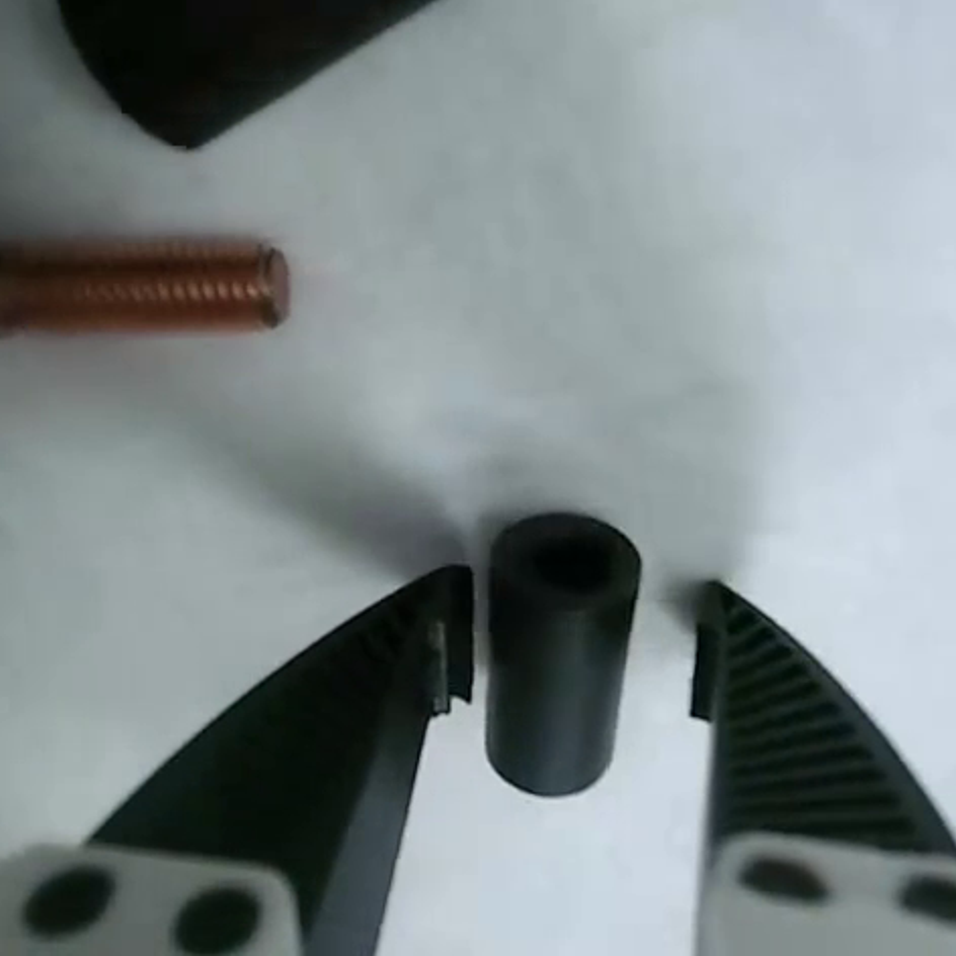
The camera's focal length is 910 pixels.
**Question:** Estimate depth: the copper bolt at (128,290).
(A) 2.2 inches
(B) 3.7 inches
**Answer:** B

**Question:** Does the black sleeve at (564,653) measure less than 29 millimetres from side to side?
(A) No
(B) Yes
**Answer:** B

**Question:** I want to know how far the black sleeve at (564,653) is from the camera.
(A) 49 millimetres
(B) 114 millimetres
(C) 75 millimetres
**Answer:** B

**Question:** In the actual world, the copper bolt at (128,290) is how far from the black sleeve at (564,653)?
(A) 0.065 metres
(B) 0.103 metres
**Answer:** A

